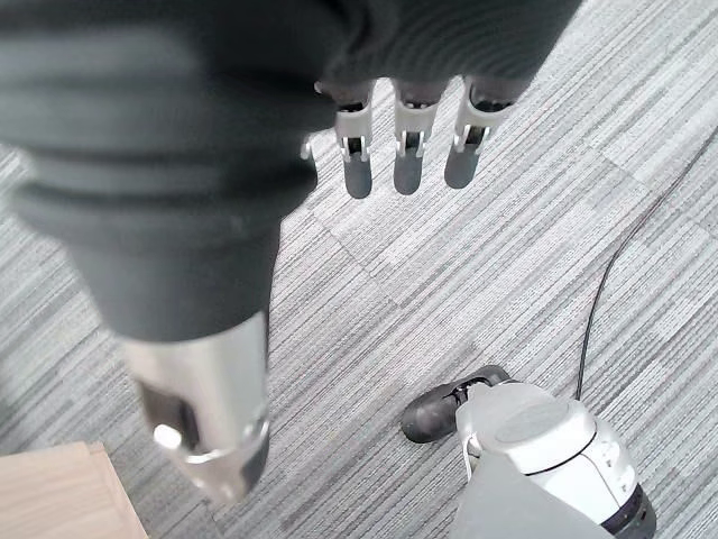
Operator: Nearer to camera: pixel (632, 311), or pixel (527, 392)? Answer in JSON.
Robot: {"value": "pixel (527, 392)"}
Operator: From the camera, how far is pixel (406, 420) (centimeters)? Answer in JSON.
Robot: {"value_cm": 49.1}
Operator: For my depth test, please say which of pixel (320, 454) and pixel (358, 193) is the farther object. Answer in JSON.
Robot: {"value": "pixel (320, 454)"}
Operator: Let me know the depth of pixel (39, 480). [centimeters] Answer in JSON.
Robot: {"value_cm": 43.8}
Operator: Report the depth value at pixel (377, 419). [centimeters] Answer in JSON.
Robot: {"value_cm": 52.6}
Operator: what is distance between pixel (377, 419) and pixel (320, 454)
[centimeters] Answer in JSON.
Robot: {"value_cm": 10.0}
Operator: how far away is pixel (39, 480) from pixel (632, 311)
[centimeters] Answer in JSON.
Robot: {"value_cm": 81.8}
